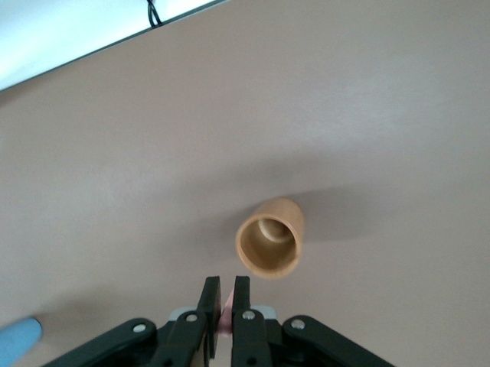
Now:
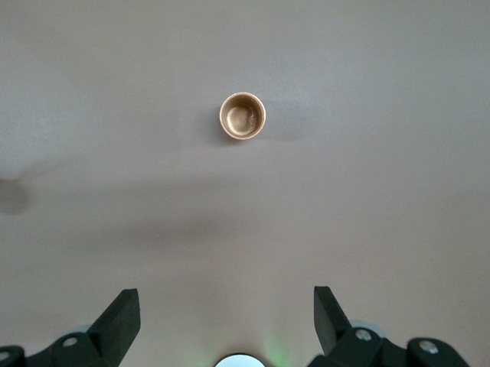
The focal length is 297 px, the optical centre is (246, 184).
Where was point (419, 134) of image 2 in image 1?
out of view
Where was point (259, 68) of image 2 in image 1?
[286, 155]
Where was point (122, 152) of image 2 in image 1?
[146, 275]
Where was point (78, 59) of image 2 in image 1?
[88, 183]
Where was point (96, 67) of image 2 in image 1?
[106, 188]
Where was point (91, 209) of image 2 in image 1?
hidden
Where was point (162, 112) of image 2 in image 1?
[181, 225]
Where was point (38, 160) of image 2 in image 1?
[70, 290]
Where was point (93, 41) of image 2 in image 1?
[99, 162]
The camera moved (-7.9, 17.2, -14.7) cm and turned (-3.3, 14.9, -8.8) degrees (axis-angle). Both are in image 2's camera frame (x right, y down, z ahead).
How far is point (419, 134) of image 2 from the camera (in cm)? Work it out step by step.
Match in image 1: out of view, so can't triangulate
Estimated depth ≈ 65.6 cm
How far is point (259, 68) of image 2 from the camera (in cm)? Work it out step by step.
Match in image 1: (286, 155)
Lens distortion: small
Corrected for the turn = (286, 155) rotated by (3.3, -14.9, 8.8) degrees = (214, 138)
Shift in y = 138 - 68 = 70 px
Pixels from centre = 138 - 184 = -46 px
Depth = (focal length · move down - pixels from centre · move ahead) / shift = (297 · 17.2 - (-46) · (-14.7)) / 70 = (5108.4 - 676.2) / 70 = 4432.2 / 70 = 63.3 cm
